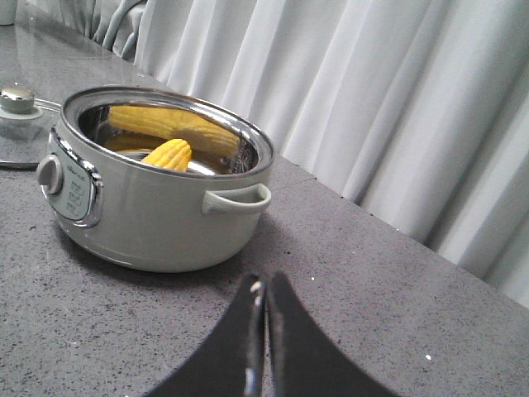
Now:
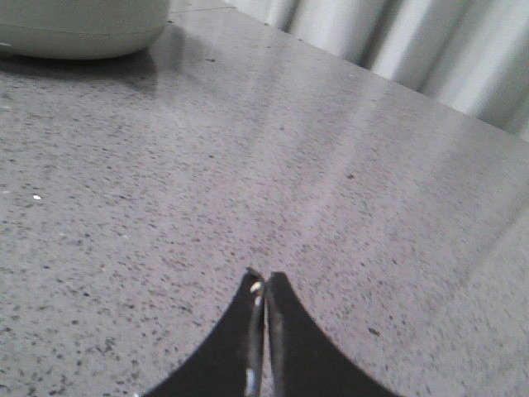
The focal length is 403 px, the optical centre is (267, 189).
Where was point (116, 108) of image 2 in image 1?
[206, 323]
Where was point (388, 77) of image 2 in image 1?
[455, 259]
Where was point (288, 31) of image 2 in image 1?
[360, 204]
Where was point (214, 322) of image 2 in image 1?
out of view
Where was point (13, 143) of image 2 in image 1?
[131, 371]
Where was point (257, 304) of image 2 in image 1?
on the gripper
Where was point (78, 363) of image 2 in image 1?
out of view
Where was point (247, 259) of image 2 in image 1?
out of view
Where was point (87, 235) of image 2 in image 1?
out of view
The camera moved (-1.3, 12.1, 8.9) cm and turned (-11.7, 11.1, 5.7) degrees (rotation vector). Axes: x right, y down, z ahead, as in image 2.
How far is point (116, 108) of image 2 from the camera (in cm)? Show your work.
In image 1: (206, 323)
Lens distortion: small
With the camera's turn undone = (206, 323) rotated by (11.7, -11.1, -5.7) degrees = (137, 249)
Disparity in y = 249 - 108 = 141 px
Pixels from centre = 249 - 189 = 60 px
Depth = (focal length * move down - pixels from centre * move ahead) / disparity = (403 * 12.1 - 60 * 8.9) / 141 = (4876.3 - 534) / 141 = 4342.3 / 141 = 30.8 cm
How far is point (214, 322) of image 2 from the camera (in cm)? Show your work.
In image 1: out of view, so can't triangulate
Depth: about 18.6 cm
